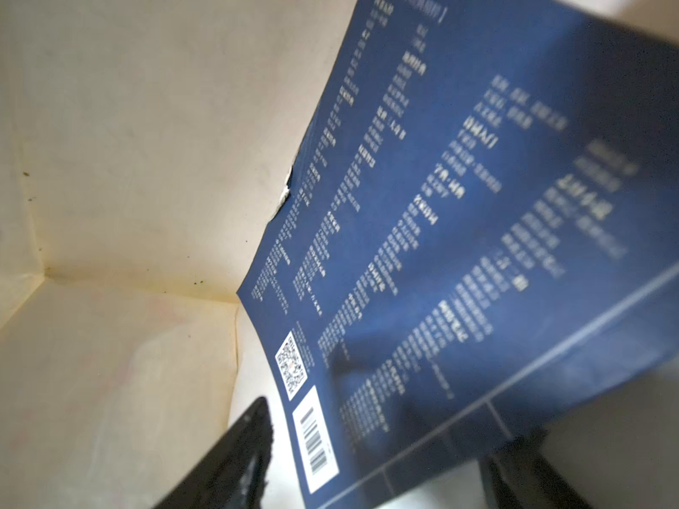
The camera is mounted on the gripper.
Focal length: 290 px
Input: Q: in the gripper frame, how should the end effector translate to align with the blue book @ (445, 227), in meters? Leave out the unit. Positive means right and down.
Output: (0.025, -0.053)
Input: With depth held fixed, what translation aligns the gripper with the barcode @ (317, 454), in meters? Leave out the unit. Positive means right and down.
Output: (-0.021, 0.044)
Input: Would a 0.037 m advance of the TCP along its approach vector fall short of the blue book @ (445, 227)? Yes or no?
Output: No
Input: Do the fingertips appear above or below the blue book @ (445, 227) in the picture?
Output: Below
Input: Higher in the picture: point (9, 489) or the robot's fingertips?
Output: The robot's fingertips
